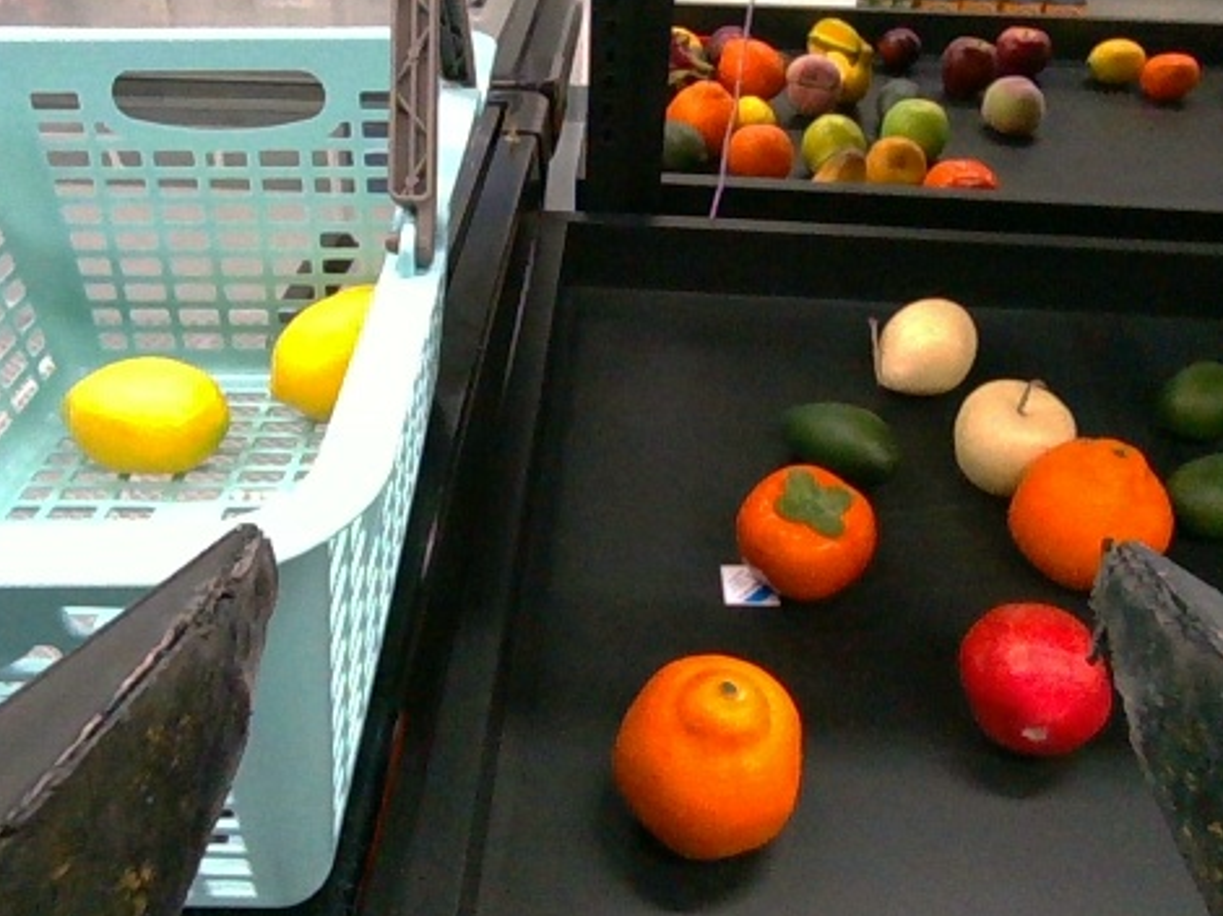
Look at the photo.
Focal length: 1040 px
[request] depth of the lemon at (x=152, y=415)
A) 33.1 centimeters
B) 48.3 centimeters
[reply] B
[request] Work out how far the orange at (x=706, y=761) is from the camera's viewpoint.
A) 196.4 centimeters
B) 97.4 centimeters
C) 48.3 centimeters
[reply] C
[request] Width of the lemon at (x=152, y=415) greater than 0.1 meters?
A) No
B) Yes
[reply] A
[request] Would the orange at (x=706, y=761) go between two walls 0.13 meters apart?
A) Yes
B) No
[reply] A
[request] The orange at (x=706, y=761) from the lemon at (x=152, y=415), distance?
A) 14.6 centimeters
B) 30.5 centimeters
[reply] B
